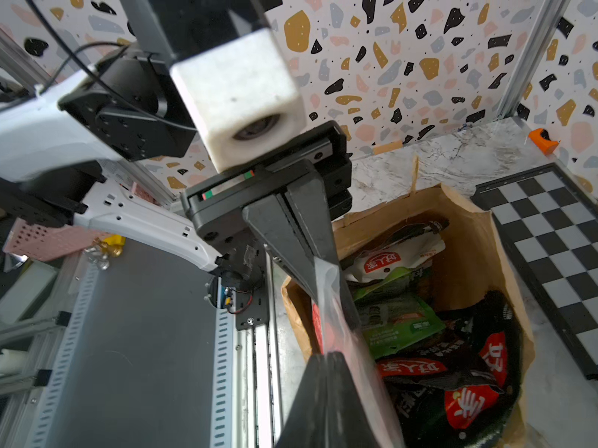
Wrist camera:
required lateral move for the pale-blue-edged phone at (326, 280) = Not in this picture
